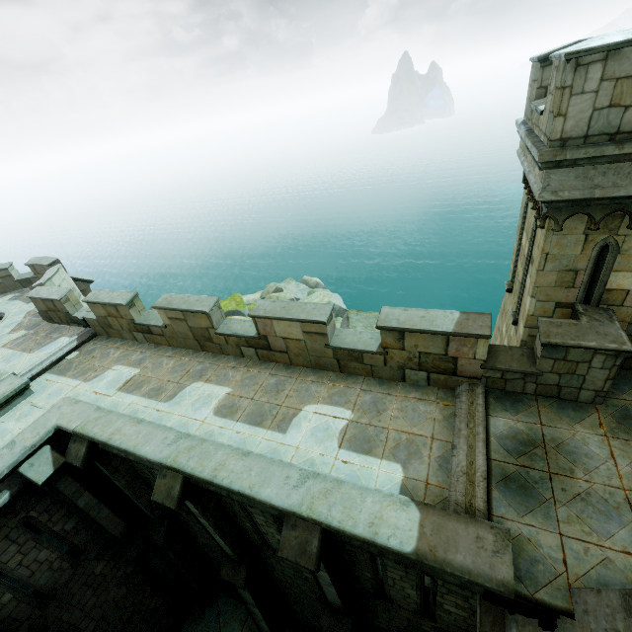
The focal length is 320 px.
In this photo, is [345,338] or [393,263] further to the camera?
[393,263]

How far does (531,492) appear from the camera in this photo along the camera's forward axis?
5.30m

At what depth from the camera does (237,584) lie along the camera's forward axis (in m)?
9.06

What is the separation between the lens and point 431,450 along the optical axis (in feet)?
21.2

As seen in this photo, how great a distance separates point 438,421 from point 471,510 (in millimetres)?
2001

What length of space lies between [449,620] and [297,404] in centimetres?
553

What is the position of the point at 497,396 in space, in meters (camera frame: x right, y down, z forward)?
(3.98, 1.77, 6.93)

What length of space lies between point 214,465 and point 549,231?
798 cm

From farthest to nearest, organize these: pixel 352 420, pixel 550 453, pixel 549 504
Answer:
pixel 352 420 → pixel 550 453 → pixel 549 504

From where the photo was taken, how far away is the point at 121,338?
12461 mm

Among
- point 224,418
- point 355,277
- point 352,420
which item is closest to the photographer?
point 352,420

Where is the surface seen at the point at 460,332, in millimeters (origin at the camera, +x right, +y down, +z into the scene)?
(2994, 337, 6539)

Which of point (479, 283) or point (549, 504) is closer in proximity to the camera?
point (549, 504)

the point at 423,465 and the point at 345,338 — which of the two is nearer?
the point at 423,465

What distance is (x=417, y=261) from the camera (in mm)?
58812

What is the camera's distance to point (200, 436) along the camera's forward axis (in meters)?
7.09

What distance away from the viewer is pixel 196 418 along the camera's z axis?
8352 mm

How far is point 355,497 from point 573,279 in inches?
234

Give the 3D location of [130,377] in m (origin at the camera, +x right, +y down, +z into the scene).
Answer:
(-6.04, 2.01, 10.31)

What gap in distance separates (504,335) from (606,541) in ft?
19.3

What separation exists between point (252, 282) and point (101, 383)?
5715 cm

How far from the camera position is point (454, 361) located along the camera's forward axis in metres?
7.08

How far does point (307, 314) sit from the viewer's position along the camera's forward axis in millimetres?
8102
